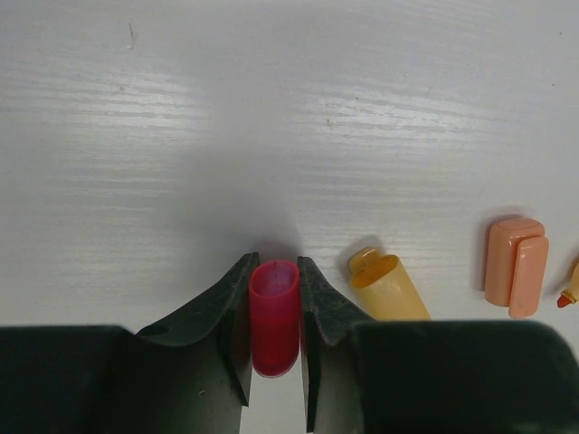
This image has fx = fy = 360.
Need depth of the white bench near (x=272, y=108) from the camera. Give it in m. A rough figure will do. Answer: Estimated at 0.13 m.
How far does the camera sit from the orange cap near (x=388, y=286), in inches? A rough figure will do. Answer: Depth: 6 in.
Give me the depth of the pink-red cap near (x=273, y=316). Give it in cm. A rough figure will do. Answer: 11 cm or so.
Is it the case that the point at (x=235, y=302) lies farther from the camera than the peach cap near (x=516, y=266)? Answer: No.
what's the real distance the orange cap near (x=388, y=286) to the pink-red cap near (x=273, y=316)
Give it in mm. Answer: I get 58 mm.
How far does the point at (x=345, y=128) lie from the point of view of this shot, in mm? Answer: Roughly 137 mm.
